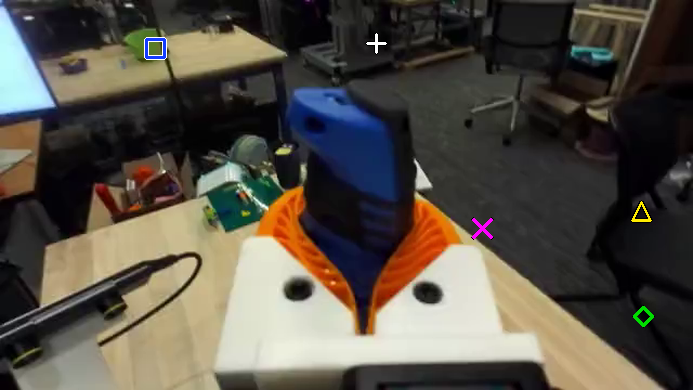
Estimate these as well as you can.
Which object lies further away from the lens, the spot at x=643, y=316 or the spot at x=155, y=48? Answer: The spot at x=155, y=48
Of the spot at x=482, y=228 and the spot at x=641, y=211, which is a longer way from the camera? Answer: The spot at x=482, y=228
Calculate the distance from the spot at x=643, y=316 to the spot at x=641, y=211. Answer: Roughly 0.36 meters
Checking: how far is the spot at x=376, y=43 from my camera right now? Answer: Roughly 4.26 meters
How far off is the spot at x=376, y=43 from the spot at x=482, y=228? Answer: Roughly 2.89 meters
